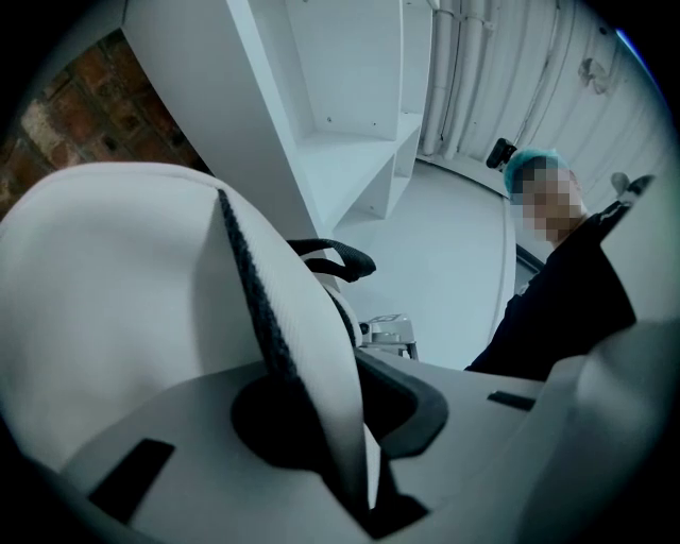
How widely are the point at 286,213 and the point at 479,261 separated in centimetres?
109.8

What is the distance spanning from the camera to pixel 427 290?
0.772 metres

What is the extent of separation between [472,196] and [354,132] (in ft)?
4.190

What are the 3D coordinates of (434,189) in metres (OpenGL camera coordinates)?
(0.742, 0.636, -1.081)

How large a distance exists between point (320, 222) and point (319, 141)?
0.294 m

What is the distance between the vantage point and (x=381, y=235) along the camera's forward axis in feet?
3.091

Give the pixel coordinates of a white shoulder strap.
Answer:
(303, 352)

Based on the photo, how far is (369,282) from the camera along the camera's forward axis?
0.829 meters

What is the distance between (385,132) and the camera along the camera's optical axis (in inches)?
11.99

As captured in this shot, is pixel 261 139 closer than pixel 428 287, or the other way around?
pixel 261 139

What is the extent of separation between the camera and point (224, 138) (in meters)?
0.131

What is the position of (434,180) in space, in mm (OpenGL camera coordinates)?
(790, 758, -1130)

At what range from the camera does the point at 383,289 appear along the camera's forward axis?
0.804 metres

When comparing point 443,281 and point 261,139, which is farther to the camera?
point 443,281

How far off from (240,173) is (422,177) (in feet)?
4.669

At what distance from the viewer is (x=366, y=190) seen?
1.647 feet

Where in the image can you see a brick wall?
(74, 118)

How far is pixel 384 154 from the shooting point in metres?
0.301

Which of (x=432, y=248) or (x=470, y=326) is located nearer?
(x=470, y=326)
